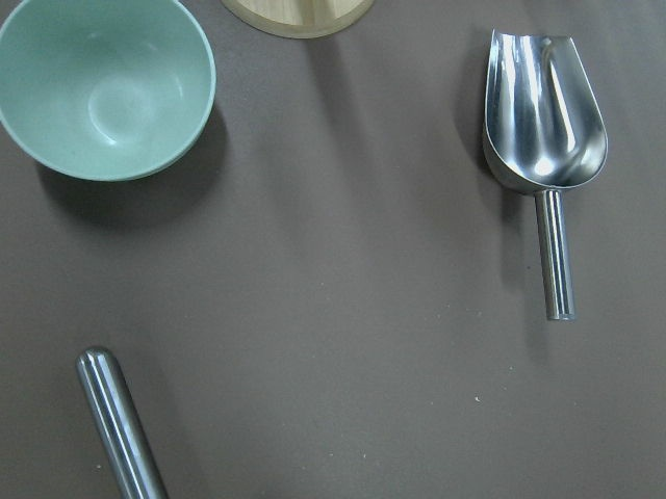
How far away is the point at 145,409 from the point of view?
0.339 m

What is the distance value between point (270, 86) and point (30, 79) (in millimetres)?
160

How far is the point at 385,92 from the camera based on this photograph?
385 mm

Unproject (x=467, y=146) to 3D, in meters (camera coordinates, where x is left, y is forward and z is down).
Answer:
(-0.108, 0.390, -0.083)

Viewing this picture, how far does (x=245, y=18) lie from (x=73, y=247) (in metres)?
0.214

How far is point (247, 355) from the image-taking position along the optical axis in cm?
35.2

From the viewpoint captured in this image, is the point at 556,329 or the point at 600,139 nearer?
the point at 600,139

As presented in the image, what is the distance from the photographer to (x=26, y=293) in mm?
334

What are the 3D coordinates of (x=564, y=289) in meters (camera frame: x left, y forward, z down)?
(-0.160, 0.334, 0.029)

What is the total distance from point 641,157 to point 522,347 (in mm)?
197

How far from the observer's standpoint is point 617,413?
0.390 meters

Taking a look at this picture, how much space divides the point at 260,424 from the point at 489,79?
0.310 m

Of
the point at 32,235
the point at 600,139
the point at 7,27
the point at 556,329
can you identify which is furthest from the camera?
the point at 556,329

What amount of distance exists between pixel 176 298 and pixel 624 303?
0.359 m

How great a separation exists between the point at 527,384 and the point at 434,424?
8.2cm

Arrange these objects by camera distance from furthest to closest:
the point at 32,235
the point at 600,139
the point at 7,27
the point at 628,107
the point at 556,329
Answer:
the point at 628,107 > the point at 556,329 > the point at 600,139 > the point at 32,235 > the point at 7,27

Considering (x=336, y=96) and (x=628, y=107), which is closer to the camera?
(x=336, y=96)

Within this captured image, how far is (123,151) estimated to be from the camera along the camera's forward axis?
342 mm

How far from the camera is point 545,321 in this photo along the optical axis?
0.387 m

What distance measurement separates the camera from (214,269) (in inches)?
13.93

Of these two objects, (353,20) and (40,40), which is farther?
(353,20)

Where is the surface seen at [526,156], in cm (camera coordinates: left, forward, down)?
(-14.8, 37.0, -7.1)

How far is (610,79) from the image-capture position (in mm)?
415
